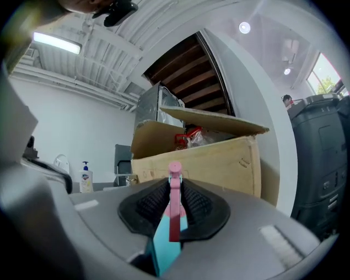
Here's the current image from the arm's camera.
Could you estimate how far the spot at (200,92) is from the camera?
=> roughly 147.6 cm
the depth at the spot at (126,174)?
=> roughly 194.4 cm
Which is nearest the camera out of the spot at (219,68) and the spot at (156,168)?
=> the spot at (156,168)
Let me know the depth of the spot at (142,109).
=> roughly 100.2 cm
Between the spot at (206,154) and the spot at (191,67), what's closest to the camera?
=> the spot at (206,154)
